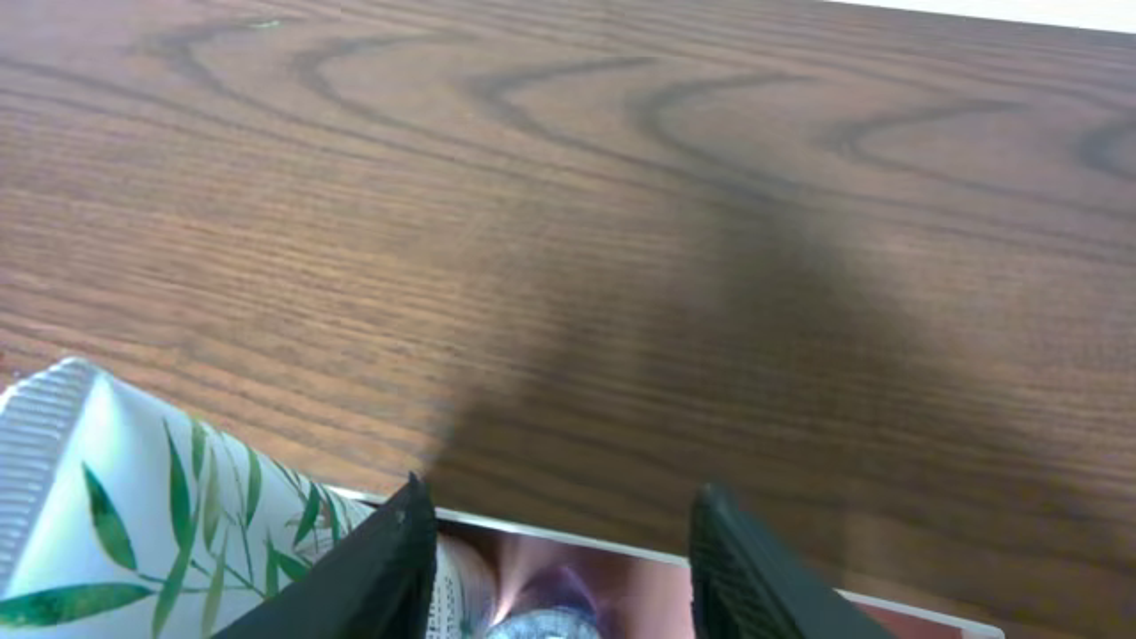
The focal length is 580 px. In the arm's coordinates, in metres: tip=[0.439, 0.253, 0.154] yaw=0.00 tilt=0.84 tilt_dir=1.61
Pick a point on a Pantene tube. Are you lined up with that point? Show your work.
Pantene tube: pixel (164, 526)
Spot straight below the gripper: (580, 552)
Gap right in the picture ≈ -0.042 m
Gap up in the picture ≈ -0.002 m
Picture right, in the arm's axes = (cos(yaw), sin(yaw)) = (cos(0.00), sin(0.00)) = (1.000, 0.000)
Picture up, in the arm's axes = (-sin(yaw), cos(yaw)) = (0.000, 1.000)
Move = gap right × picture right + gap up × picture up = -0.042 × (1.000, 0.000) + (-0.002) × (0.000, 1.000) = (-0.042, -0.002) m
Target = tip + move = (0.439, 0.253) + (-0.042, -0.002) = (0.397, 0.251) m
Length of the move = √((-0.042)² + (-0.002)²) = 0.042 m
Lined up (within 0.02 m)? 0.042 ≥ 0.02, so no
